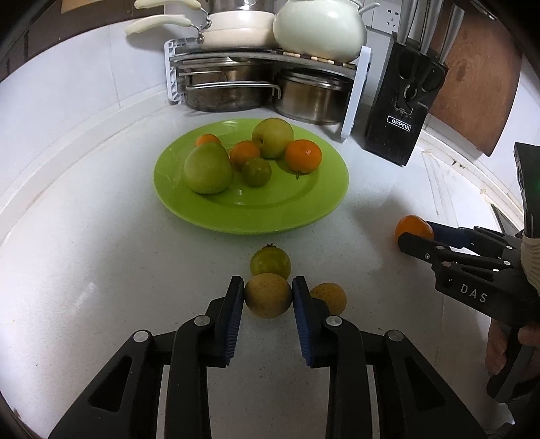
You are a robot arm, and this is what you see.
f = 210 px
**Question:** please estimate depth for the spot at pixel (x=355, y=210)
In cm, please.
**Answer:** 20.9 cm

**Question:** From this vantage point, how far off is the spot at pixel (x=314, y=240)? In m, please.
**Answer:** 0.180 m

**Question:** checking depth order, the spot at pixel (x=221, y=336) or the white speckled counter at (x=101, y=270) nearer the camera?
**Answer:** the spot at pixel (x=221, y=336)

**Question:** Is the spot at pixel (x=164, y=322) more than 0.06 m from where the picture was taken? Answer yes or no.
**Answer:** yes

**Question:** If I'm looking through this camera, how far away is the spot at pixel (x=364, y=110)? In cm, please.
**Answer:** 40.7 cm

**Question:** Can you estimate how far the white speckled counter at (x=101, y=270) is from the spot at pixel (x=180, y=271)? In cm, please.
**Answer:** 8.1 cm

